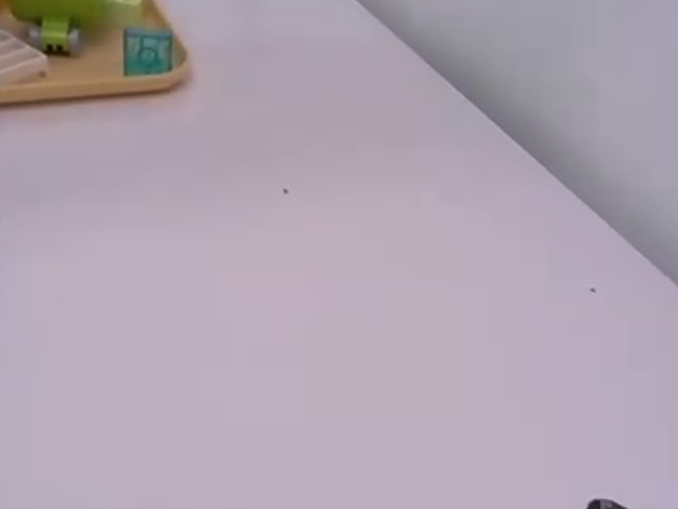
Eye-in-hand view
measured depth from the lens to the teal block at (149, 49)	45 cm
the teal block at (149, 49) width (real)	3 cm
